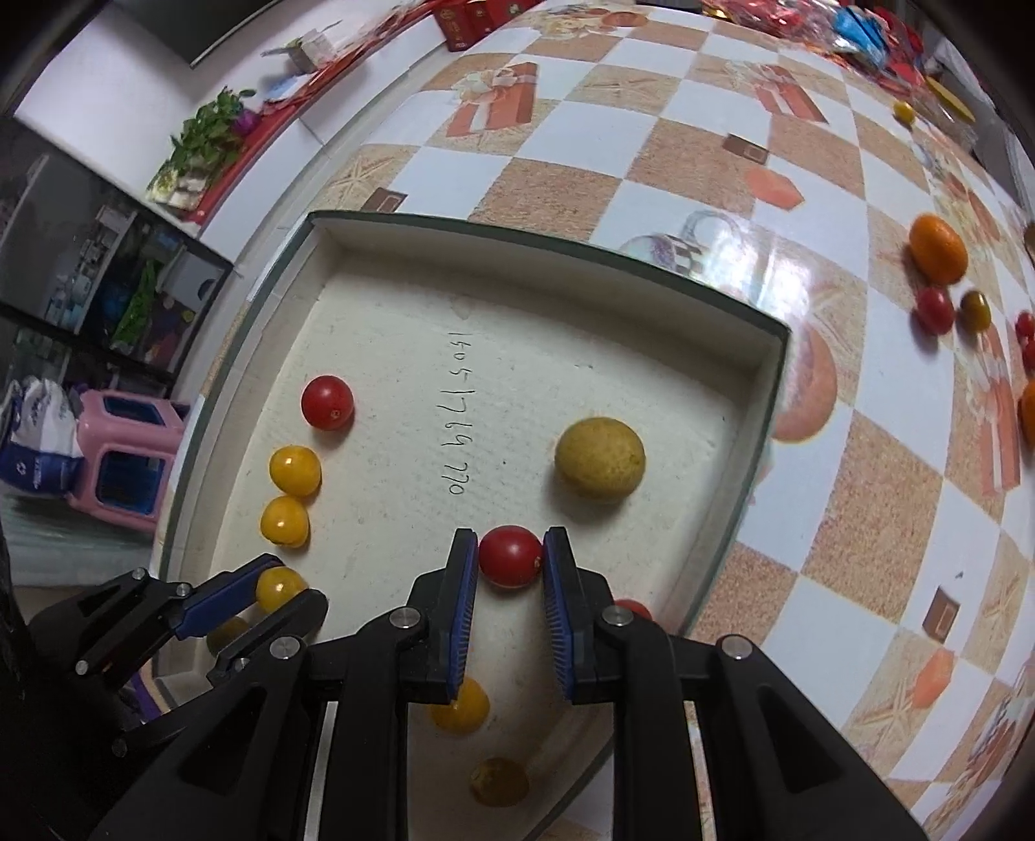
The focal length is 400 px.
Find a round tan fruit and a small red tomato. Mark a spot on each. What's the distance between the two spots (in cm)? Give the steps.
Round tan fruit: pixel (599, 458), depth: about 10.7 cm
Small red tomato: pixel (510, 556), depth: about 11.5 cm
Difference across the image: about 3.8 cm
Depth difference = 11.5 - 10.7 = 0.8 cm
Straight-line distance = sqrt(difference across the image^2 + depth difference^2) = sqrt(3.8^2 + 0.8^2) = 3.9 cm
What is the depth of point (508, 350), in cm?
14.5
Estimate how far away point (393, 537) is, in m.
0.14
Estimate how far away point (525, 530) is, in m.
0.12
